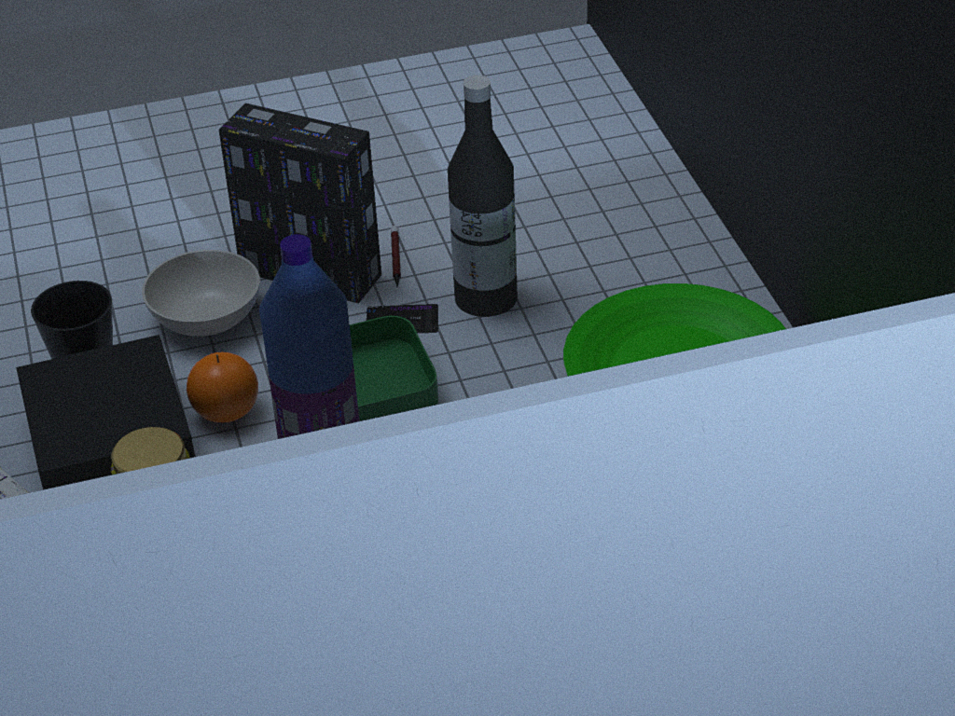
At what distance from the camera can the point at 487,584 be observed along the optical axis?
127.3 centimetres

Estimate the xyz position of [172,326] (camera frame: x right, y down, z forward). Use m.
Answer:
(-0.355, -0.036, 2.162)

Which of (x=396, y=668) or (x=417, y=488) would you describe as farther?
(x=396, y=668)

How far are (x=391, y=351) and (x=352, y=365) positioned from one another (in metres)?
0.262

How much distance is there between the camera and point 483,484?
1.213 meters

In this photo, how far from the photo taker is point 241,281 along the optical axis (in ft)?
7.361

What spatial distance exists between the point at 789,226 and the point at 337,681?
1.013 metres

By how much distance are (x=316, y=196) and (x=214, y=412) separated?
0.291m

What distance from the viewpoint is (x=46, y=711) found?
123.1cm

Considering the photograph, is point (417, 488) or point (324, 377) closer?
point (417, 488)

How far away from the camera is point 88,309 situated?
2159mm

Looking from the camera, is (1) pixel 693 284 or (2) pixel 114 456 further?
(1) pixel 693 284

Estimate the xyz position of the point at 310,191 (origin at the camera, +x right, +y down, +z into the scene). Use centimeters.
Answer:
(-19.4, -19.3, 215.8)

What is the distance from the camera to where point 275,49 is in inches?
171.91

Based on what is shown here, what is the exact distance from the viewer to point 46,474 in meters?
1.932

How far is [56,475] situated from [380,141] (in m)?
0.770

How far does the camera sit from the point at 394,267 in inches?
89.62
